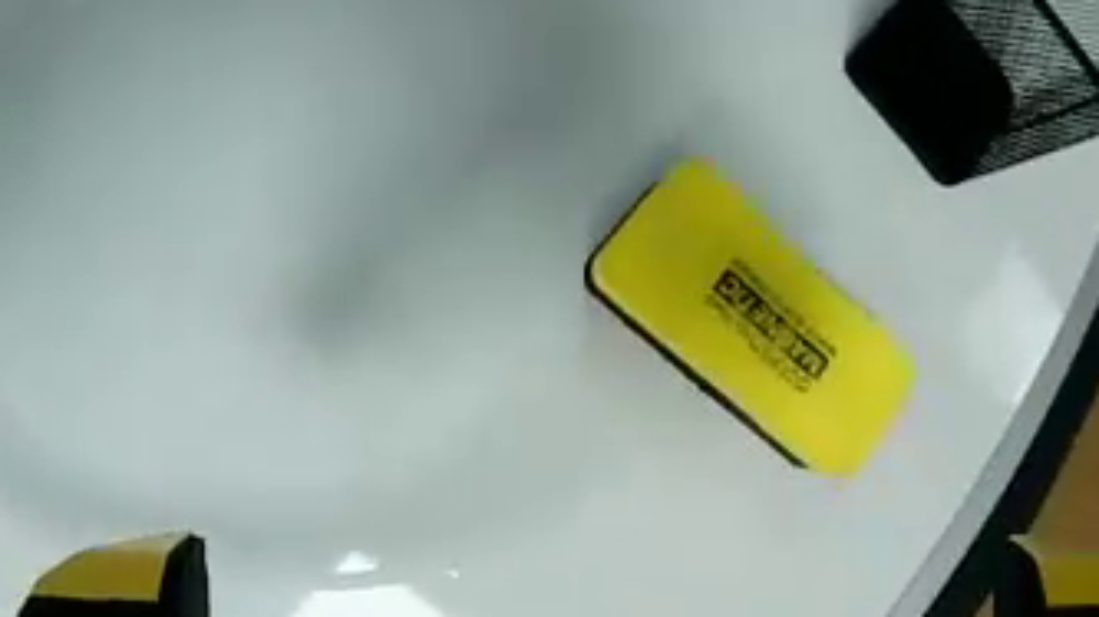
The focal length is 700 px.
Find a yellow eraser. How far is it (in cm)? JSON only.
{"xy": [698, 275], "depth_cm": 20.2}
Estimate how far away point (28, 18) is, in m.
0.186
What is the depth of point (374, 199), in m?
0.209
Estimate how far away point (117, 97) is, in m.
0.192
